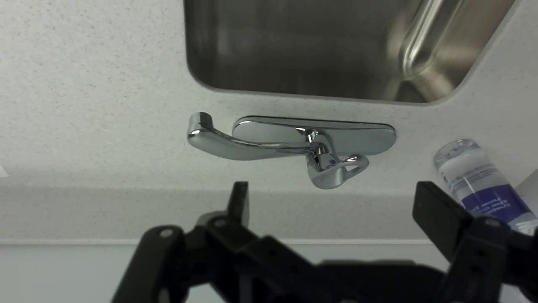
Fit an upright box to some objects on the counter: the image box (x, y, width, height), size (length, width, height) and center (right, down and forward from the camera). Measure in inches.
1. chrome faucet: [187, 112, 209, 77]; [12.4, 5.0, 5.8]; [2.0, 0.0, 15.8] in

